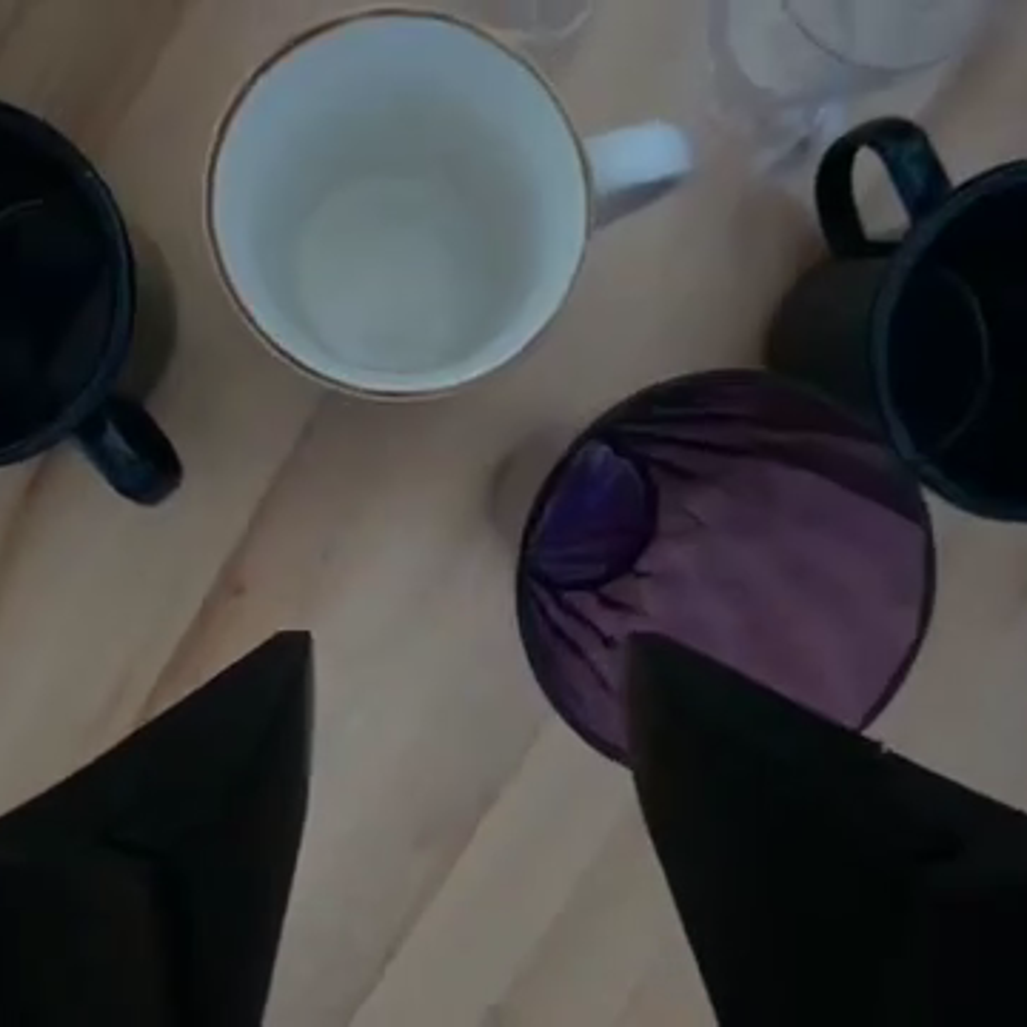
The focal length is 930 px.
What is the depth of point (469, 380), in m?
0.235
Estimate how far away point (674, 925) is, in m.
0.372
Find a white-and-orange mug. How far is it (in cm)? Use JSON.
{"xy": [400, 201], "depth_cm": 32.9}
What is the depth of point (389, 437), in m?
0.344
